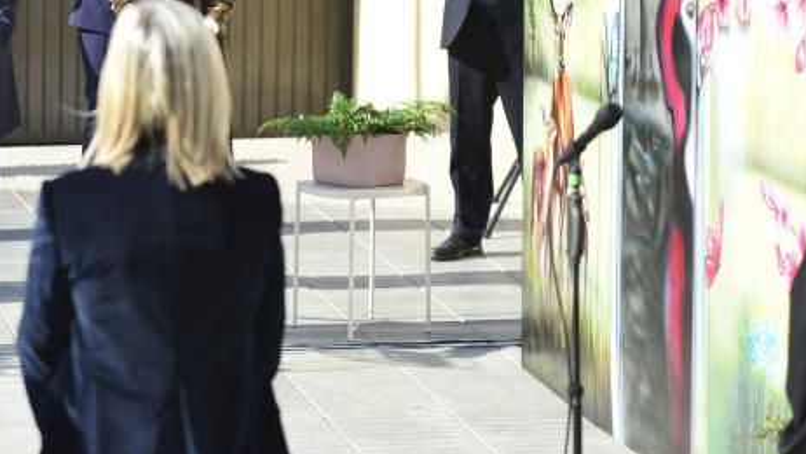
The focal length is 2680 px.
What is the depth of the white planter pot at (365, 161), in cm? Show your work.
Edges: (311, 164), (406, 160)
True size ≈ 37.5 cm
Apparent size = √((406 - 311)² + (164 - 160)²) = 95 px
Distance from the camera = focal length × true size / apparent size = 2680 × 37.5 / 95 = 1057.9 cm
